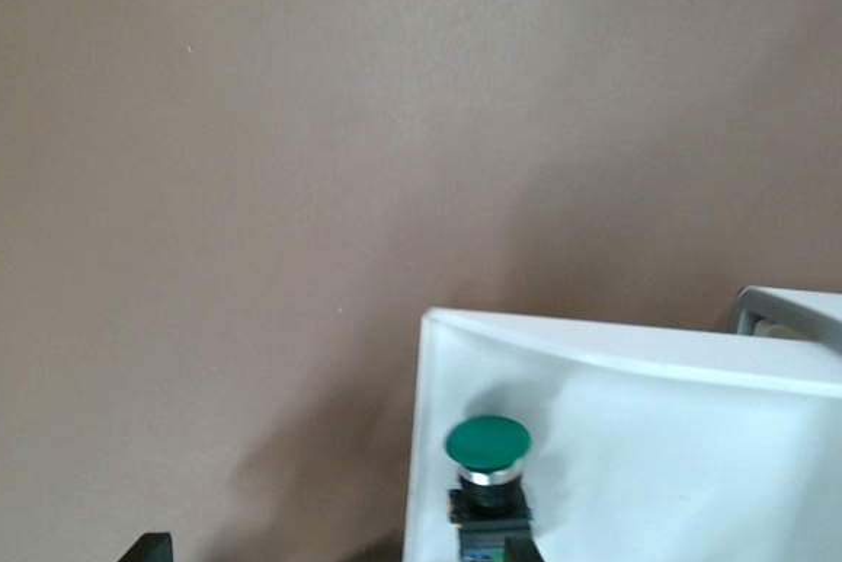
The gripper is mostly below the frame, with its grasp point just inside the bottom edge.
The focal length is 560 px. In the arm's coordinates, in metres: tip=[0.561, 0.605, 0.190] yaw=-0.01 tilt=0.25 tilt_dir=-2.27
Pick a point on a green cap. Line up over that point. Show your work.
Green cap: at (484, 444)
Going straight down, the gripper lands at: (408, 349)
Offset right in the image ≈ 0.044 m
Offset up in the image ≈ -0.017 m
Image right, in the arm's axes = (cos(yaw), sin(yaw)) = (cos(-0.01), sin(-0.01)) = (1.000, -0.010)
Image up, in the arm's axes = (-sin(yaw), cos(yaw)) = (0.010, 1.000)
Move = offset right × image right + offset up × image up = 0.044 × (1.000, -0.010) + (-0.017) × (0.010, 1.000) = (0.044, -0.017) m
Goal = tip + move = (0.561, 0.605) + (0.044, -0.017) = (0.605, 0.588) m
Length of the move = √(0.044² + (-0.017)²) = 0.047 m
Lined up before moving (within 0.02 m)? 0.047 ≥ 0.02, so no
